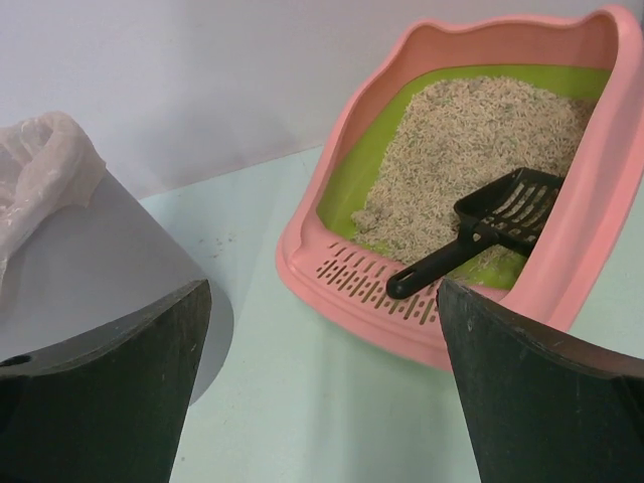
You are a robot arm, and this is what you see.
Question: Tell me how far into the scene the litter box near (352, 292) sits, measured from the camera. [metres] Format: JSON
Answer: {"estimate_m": 0.340}

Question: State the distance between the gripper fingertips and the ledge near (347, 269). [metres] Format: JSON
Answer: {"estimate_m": 0.212}

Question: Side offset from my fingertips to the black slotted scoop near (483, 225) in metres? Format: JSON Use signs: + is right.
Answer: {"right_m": 0.143}

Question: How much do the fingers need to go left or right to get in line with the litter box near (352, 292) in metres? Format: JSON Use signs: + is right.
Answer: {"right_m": 0.024}

